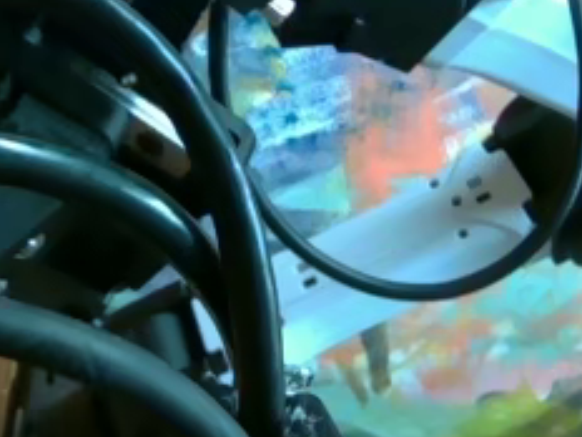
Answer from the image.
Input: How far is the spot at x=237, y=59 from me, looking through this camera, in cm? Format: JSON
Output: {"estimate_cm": 100.6}
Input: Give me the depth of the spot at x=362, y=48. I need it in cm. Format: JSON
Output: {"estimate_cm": 25.3}
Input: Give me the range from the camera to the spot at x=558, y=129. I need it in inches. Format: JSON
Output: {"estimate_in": 16.9}
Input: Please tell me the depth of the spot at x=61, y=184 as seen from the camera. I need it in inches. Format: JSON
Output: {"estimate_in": 3.5}
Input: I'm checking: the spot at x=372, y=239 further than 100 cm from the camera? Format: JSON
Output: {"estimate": false}
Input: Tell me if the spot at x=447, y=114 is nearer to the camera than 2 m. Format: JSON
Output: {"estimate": true}
